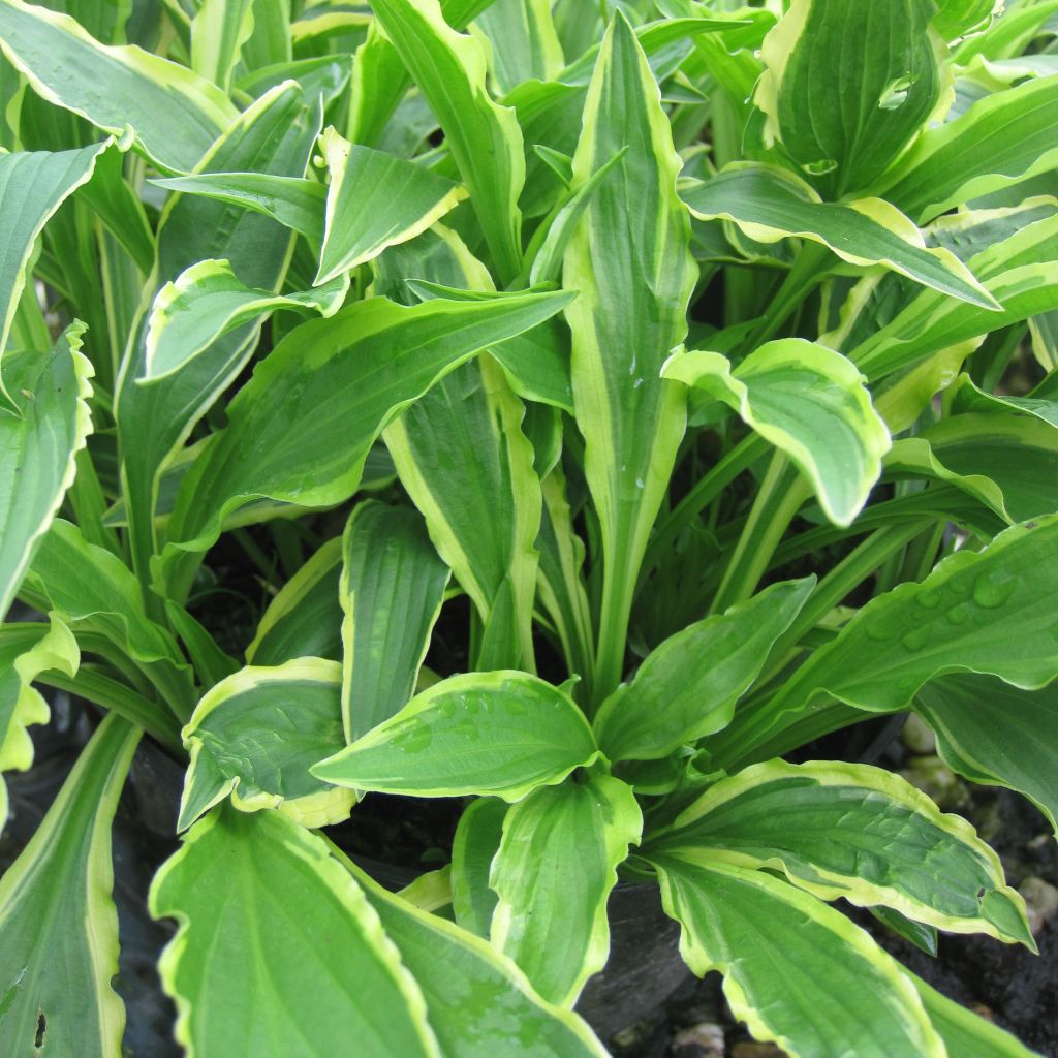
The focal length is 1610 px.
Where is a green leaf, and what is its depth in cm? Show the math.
Location: (626, 319)
Endpoints: (611, 690), (626, 24)
Apparent size = sqrt((626 - 611)^2 + (690 - 24)^2) = 666 px
Real size ≈ 15.0 cm
Distance = focal length * real size / apparent size = 1610 * 15.0 / 666 = 36.3 cm
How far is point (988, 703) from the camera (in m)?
0.363
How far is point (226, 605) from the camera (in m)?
0.471
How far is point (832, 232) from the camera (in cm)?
36.4
